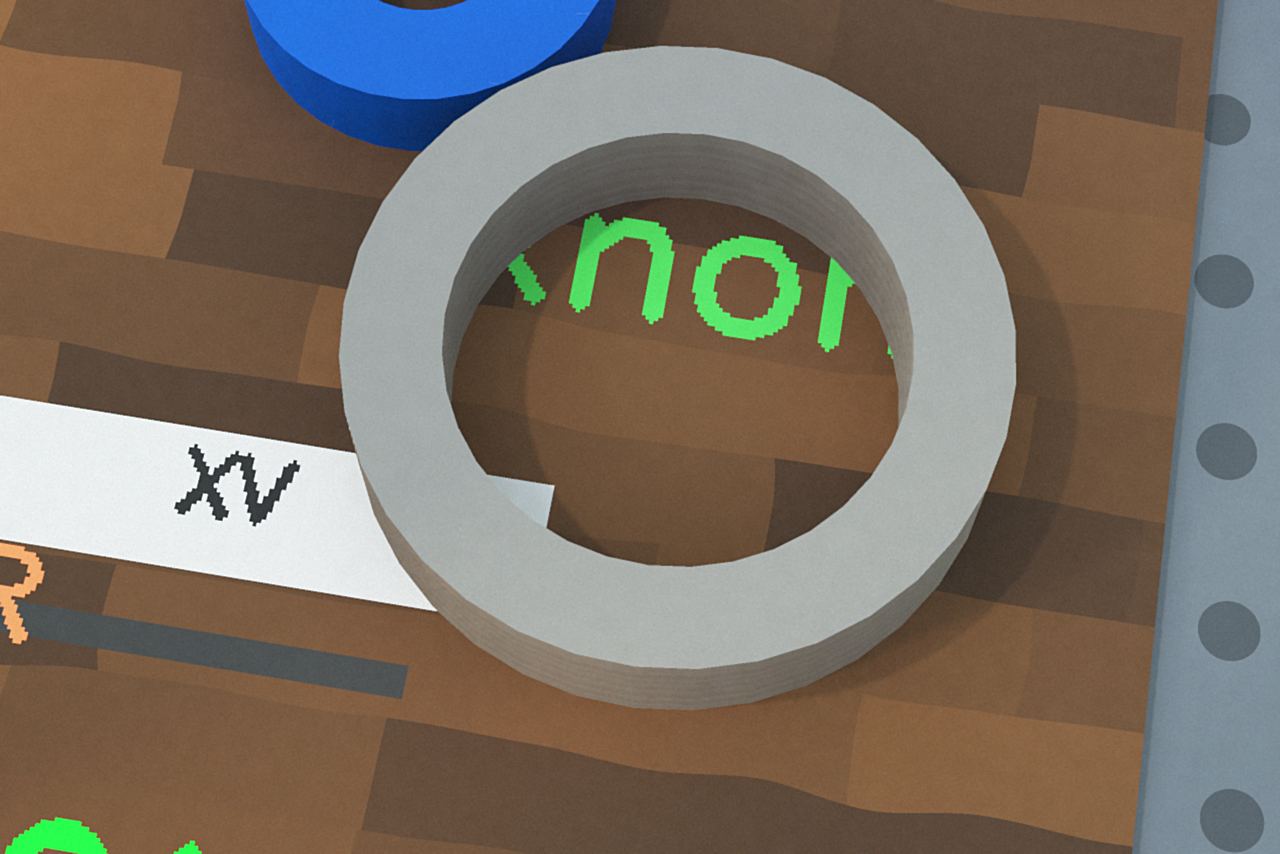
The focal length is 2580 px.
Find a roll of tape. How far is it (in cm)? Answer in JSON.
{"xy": [719, 154], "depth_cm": 43.5}
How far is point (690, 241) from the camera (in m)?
0.448
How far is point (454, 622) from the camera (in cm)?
42.0
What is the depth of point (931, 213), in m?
0.424
